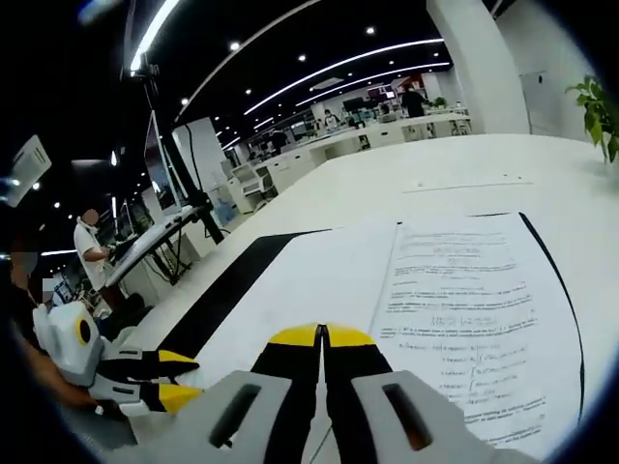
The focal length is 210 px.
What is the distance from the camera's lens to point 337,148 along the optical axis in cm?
314.2

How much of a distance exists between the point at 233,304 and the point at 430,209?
12.60 inches

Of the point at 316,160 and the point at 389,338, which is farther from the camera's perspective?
the point at 316,160

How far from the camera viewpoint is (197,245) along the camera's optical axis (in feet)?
5.566

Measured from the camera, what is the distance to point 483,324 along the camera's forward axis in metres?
0.102

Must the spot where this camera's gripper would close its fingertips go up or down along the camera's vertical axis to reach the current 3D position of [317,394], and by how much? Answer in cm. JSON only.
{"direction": "down", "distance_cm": 4.9}

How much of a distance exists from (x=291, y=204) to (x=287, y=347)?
19.77 inches

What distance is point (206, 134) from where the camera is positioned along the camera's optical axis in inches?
152.95

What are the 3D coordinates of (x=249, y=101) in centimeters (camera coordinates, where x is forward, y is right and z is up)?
(449.4, -188.1, 372.1)

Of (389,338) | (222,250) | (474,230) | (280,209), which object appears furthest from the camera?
(280,209)

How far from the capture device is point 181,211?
359 millimetres

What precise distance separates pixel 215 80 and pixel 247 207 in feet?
9.062

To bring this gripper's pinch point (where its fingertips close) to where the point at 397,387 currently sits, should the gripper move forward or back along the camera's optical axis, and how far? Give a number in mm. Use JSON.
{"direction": "back", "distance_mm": 76}

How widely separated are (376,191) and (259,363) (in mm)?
401

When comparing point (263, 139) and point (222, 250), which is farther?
point (263, 139)

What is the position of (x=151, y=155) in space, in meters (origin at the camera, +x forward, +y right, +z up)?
(0.366, -0.431, 0.213)

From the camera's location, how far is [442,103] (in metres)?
3.619

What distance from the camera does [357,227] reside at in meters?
0.301

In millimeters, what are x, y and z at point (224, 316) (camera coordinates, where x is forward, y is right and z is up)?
(237, -123, -105)

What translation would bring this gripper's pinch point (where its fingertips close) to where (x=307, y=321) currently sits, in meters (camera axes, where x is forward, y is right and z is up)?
(0.056, -0.014, -0.018)

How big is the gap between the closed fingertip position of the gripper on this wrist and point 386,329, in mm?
53

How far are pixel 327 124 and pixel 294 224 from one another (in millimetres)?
5611

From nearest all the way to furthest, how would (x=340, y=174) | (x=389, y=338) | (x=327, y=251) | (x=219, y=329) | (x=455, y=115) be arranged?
1. (x=389, y=338)
2. (x=219, y=329)
3. (x=327, y=251)
4. (x=340, y=174)
5. (x=455, y=115)

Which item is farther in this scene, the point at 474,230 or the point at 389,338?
the point at 474,230

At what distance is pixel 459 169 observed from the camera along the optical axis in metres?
0.363

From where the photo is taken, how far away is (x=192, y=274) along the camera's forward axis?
0.407 meters

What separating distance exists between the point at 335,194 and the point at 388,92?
193.14 inches
